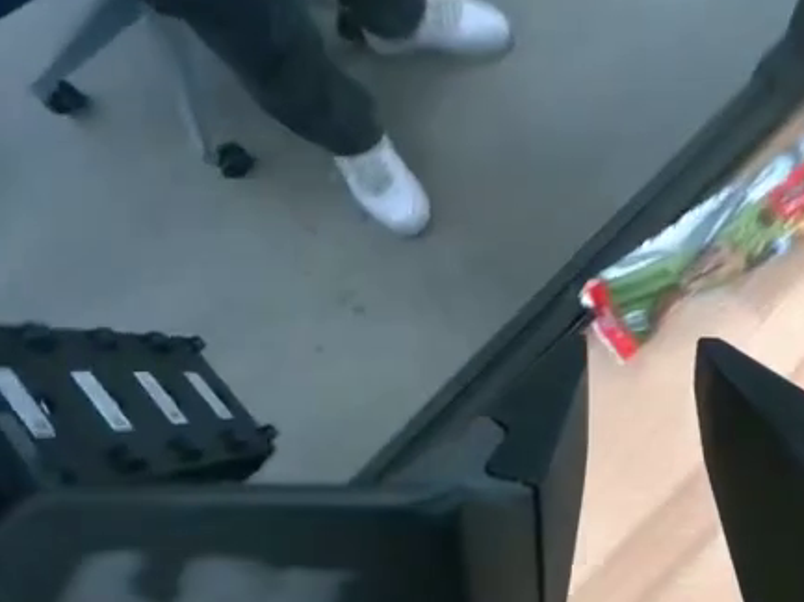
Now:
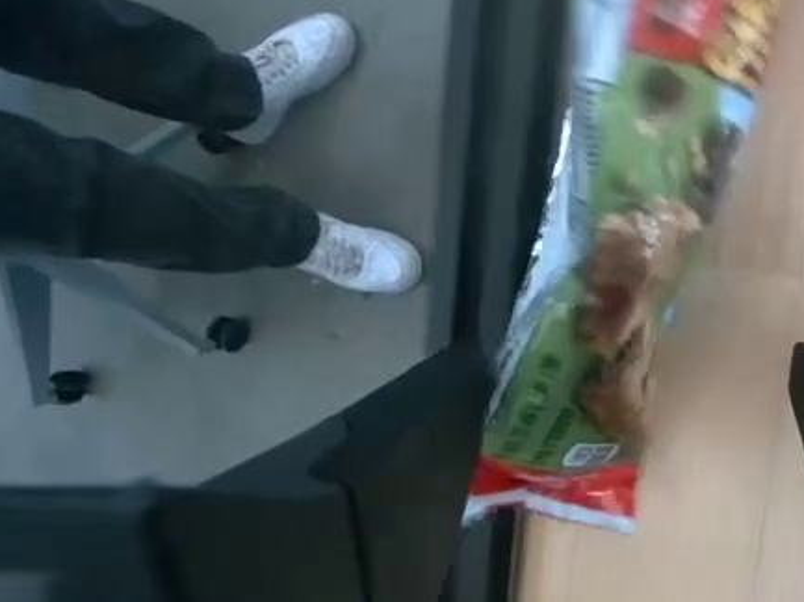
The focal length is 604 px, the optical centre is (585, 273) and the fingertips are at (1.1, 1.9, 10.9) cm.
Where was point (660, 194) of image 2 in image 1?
[740, 248]
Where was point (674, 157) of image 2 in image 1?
[756, 239]
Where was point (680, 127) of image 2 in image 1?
[764, 231]
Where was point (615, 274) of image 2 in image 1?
[711, 260]
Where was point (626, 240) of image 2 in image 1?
[723, 252]
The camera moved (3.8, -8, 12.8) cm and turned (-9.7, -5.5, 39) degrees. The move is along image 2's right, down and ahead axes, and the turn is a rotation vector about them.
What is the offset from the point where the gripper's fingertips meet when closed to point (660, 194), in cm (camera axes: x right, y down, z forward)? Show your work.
Same point in image 1: (740, 248)
Lens distortion: small
Corrected for the turn = (740, 248) rotated by (9.7, 5.5, -39) degrees = (717, 31)
Disparity in y = 31 - 194 = -163 px
Pixels from centre = 31 - 273 = -242 px
Depth = (focal length * move down - pixels from centre * move ahead) / disparity = (604 * (-8) - (-242) * 12.8) / (-163) = (-4832 - (-3097.6)) / (-163) = -1734.4 / (-163) = 10.6 cm
Right of the camera = (x - centre x) * depth / focal length = (660 - 585) * 10.6 / 604 = 1.3 cm
Down from the camera = (y - centre y) * depth / focal length = (194 - 273) * 10.6 / 604 = -1.4 cm
Offset = (right, down, depth) - fingertips = (1.3, -1.4, 10.6) - (1.1, 1.9, 10.9) = (0.2, -3.3, -0.3) cm
Is that point where the fingertips would close? no
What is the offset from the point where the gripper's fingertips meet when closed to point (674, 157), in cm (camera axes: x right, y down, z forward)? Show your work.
Same point in image 1: (756, 239)
Lens distortion: small
Corrected for the turn = (756, 239) rotated by (9.7, 5.5, -39) degrees = (725, 11)
Disparity in y = 11 - 157 = -146 px
Pixels from centre = 11 - 273 = -262 px
Depth = (focal length * move down - pixels from centre * move ahead) / disparity = (604 * (-8) - (-262) * 12.8) / (-146) = (-4832 - (-3353.6)) / (-146) = -1478.4 / (-146) = 10.1 cm
Right of the camera = (x - centre x) * depth / focal length = (674 - 585) * 10.1 / 604 = 1.5 cm
Down from the camera = (y - centre y) * depth / focal length = (157 - 273) * 10.1 / 604 = -1.9 cm
Offset = (right, down, depth) - fingertips = (1.5, -1.9, 10.1) - (1.1, 1.9, 10.9) = (0.4, -3.8, -0.8) cm
Is that point where the fingertips would close? no
